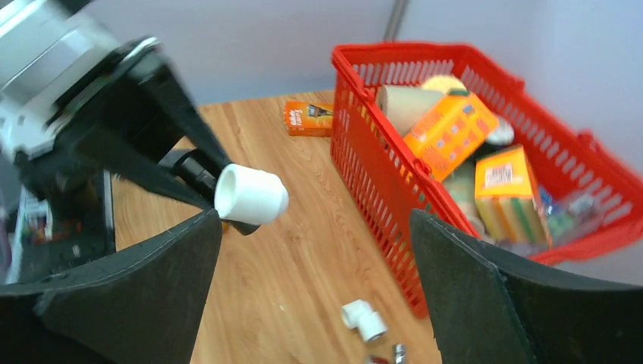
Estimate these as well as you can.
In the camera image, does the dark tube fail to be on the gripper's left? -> no
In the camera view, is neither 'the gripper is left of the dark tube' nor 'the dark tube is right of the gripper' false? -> no
